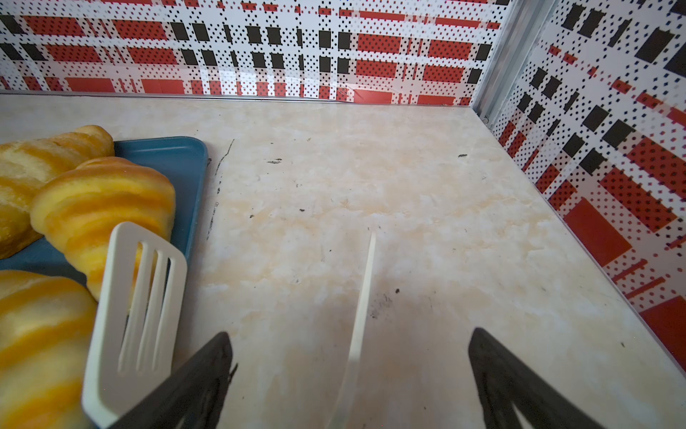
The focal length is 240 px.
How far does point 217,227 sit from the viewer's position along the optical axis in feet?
0.699

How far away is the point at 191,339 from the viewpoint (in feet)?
0.515

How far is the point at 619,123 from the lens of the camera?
25.1cm

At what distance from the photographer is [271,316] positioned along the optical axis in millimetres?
168

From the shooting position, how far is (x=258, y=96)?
0.419m

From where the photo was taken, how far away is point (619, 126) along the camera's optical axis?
9.84 inches

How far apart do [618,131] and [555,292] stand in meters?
0.190

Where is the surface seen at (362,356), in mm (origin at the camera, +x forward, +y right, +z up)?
(156, 9, -90)

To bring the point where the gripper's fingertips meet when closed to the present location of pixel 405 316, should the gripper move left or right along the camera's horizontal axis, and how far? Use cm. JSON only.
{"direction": "right", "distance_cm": 4.3}

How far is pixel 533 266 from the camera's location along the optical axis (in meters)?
0.208

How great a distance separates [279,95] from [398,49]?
210mm

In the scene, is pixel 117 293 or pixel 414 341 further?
pixel 414 341

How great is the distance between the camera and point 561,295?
19.2 centimetres

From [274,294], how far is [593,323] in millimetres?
239

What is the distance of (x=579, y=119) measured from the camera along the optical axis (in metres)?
0.290

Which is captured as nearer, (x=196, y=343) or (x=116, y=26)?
(x=196, y=343)

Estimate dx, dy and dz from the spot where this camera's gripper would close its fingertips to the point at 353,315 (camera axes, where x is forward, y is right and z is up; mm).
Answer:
(79, 5, -21)

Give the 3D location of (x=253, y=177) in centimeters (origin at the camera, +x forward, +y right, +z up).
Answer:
(25.9, -10.1, 3.2)

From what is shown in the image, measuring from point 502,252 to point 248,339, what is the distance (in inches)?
8.51

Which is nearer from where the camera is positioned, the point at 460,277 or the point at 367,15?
the point at 460,277

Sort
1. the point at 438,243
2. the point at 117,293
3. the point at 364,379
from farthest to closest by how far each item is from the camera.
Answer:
the point at 438,243
the point at 364,379
the point at 117,293

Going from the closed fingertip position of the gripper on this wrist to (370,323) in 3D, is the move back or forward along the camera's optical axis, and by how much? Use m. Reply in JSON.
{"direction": "forward", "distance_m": 0.076}

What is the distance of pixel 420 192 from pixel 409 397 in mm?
172

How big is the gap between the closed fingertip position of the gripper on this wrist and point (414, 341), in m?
0.091

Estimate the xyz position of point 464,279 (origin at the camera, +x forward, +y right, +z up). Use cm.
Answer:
(19.6, 9.5, -5.3)

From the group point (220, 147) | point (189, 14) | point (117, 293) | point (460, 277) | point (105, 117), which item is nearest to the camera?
point (117, 293)

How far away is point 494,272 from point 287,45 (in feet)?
1.340
